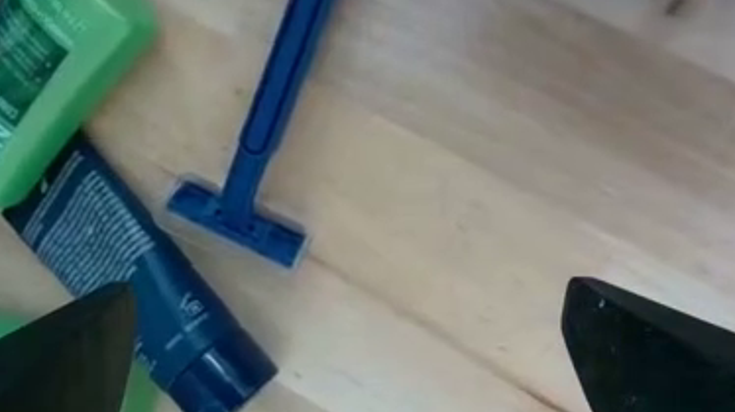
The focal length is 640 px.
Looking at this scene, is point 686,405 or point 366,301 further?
point 366,301

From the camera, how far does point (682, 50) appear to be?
6.00 inches

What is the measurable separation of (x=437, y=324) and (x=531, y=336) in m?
0.025

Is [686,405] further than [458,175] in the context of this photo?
No

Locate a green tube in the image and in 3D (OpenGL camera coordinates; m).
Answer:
(28, 61), at (-0.088, 0.037, -0.157)

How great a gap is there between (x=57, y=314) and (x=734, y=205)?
0.491ft

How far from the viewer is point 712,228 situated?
16.2 cm

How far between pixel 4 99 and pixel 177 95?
1.81 inches

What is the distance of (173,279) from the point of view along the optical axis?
0.585ft

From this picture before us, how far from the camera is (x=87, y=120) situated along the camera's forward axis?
0.616ft

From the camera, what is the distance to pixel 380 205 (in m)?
0.177

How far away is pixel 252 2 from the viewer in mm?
169

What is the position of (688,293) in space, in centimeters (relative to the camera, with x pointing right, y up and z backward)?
(7.9, -2.2, -16.7)

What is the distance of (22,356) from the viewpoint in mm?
73

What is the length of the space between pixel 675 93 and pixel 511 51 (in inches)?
1.50

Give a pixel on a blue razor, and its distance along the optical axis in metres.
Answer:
[291,73], 0.160 metres

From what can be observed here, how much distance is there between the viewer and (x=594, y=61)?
156mm

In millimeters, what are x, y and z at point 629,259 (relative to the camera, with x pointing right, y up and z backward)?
(65, -14, -168)

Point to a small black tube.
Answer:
(140, 305)

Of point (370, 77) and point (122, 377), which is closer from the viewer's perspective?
point (122, 377)
